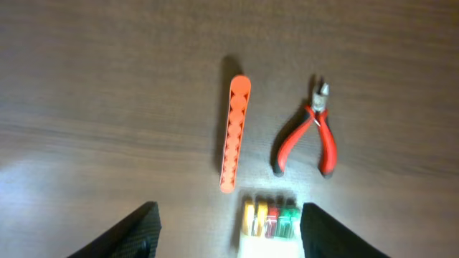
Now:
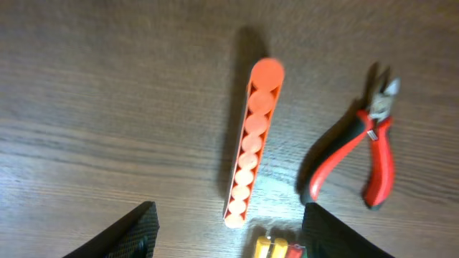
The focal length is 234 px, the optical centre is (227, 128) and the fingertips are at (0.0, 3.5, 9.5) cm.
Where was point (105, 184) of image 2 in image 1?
[135, 166]
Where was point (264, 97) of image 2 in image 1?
[239, 100]
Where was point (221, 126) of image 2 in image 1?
[215, 121]
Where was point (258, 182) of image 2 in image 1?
[243, 160]
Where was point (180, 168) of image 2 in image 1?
[188, 153]
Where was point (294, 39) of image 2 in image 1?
[258, 62]
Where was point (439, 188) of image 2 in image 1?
[372, 160]
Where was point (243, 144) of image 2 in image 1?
[229, 131]
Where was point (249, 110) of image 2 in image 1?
[231, 108]
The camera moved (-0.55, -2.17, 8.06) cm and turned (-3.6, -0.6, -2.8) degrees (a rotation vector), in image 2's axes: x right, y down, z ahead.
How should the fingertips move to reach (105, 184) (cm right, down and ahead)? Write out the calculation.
Match in image 1: (135, 166)
Lens distortion: small
Without the rotation = (135, 166) rotated by (3.6, 0.6, 2.8) degrees = (137, 147)
Parallax in y = 147 - 184 = -37 px
Pixels from centre = 147 - 128 = 19 px
Depth = (focal length * move down - pixels from centre * move ahead) / parallax = (234 * (-2.17) - 19 * 8.06) / (-37) = (-507.78 - 153.14) / (-37) = -660.92 / (-37) = 17.9 cm
Right of the camera ≈ -9.5 cm
Down from the camera ≈ 4.4 cm
Offset = (right, down, depth) - fingertips = (-9.5, 4.4, 17.9) - (0.0, 3.5, 9.5) = (-9.5, 0.9, 8.4) cm
Would the fingertips close on that exact spot? no
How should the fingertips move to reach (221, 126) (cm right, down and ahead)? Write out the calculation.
Match in image 1: (215, 121)
Lens distortion: small
Without the rotation = (215, 121) rotated by (3.6, 0.6, 2.8) degrees = (218, 106)
Parallax in y = 106 - 126 = -20 px
Pixels from centre = 106 - 128 = -22 px
Depth = (focal length * move down - pixels from centre * move ahead) / parallax = (234 * (-2.17) - (-22) * 8.06) / (-20) = (-507.78 - (-177.32)) / (-20) = -330.46 / (-20) = 16.5 cm
Right of the camera = (x - centre x) * depth / focal length = (221 - 227) * 16.5 / 234 = -0.4 cm
Down from the camera = (y - centre y) * depth / focal length = (126 - 128) * 16.5 / 234 = -0.1 cm
Offset = (right, down, depth) - fingertips = (-0.4, -0.1, 16.5) - (0.0, 3.5, 9.5) = (-0.4, -3.6, 7.0) cm
Would the fingertips close on that exact spot? no
